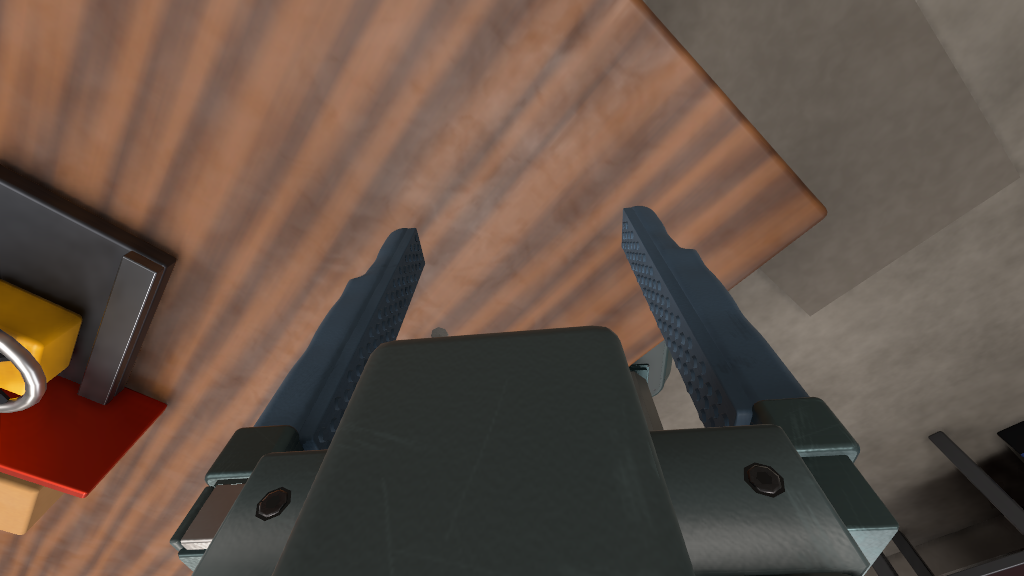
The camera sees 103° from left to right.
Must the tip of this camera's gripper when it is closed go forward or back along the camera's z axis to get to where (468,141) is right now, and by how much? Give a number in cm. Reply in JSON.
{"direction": "forward", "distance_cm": 18.4}

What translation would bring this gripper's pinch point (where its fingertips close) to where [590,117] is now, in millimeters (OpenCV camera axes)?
(61, -119, 172)

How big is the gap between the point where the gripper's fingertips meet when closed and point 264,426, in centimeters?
11.1

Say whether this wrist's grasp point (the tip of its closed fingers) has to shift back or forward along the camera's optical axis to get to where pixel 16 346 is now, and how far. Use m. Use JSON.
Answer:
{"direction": "forward", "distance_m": 0.159}

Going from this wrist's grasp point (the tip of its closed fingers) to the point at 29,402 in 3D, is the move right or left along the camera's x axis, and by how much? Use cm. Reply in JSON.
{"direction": "left", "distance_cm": 41.6}

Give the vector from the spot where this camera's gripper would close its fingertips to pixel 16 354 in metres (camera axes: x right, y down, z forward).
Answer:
(-0.394, 0.073, 0.159)

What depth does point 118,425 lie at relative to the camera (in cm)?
48.0

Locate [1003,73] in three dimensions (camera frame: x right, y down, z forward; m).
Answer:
(1.265, -0.552, 1.066)

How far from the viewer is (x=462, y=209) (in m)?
0.39

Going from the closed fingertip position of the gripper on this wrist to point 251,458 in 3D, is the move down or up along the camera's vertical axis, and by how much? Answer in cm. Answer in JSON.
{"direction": "down", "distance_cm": 5.2}

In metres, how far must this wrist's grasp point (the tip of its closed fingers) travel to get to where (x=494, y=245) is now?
0.24

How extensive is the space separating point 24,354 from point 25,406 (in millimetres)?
64

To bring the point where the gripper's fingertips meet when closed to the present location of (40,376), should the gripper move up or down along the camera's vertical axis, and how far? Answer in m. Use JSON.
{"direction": "down", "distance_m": 0.094}

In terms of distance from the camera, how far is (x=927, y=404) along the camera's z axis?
5.679 ft

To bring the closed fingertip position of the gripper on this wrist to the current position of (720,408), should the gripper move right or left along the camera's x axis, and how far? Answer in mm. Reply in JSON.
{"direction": "right", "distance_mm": 39}

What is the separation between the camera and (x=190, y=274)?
427 millimetres

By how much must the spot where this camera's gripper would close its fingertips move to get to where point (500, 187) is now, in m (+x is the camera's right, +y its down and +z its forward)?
(-0.014, -0.070, 0.205)

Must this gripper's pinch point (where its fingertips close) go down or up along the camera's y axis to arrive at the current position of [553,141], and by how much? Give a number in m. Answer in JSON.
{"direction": "up", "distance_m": 0.103}
